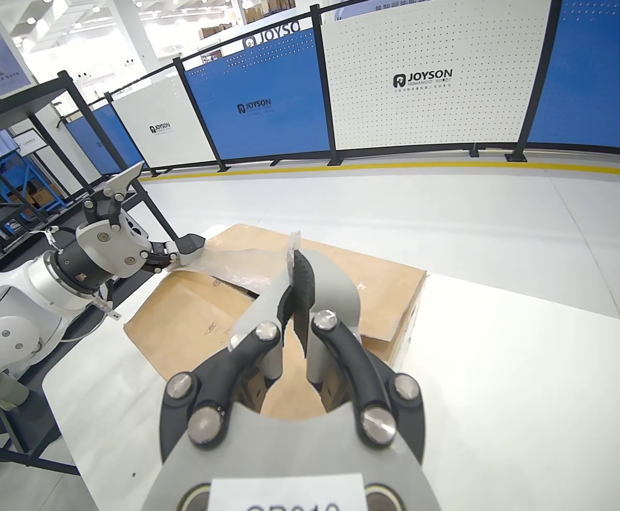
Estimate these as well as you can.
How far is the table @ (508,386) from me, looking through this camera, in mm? 288 millimeters.
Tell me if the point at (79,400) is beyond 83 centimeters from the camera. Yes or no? No.
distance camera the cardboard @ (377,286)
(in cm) 26.3 centimeters.
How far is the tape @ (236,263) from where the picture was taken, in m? 0.320 meters.
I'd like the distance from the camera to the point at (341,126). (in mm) 2089 millimeters.
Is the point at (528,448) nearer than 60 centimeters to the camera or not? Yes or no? Yes.
